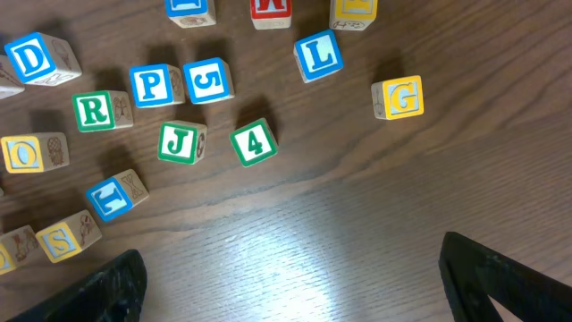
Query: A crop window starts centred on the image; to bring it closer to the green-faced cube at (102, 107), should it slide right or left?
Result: left
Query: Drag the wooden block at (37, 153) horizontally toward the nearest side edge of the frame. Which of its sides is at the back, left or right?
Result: right
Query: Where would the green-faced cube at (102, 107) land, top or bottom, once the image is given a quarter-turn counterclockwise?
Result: bottom
